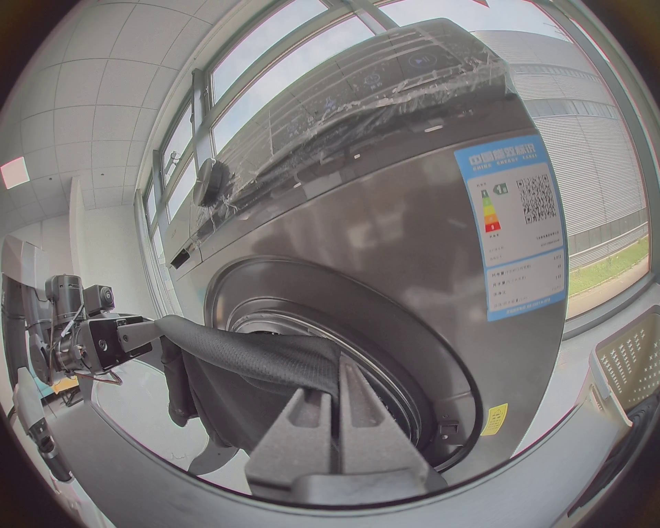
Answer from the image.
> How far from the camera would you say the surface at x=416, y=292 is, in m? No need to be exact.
0.11
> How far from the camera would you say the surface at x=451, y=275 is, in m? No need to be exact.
0.10
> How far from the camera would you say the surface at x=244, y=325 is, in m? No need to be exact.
0.22
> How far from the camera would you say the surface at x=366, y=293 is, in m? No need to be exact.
0.13
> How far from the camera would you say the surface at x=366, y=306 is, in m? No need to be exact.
0.14
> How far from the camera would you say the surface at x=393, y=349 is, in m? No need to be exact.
0.14
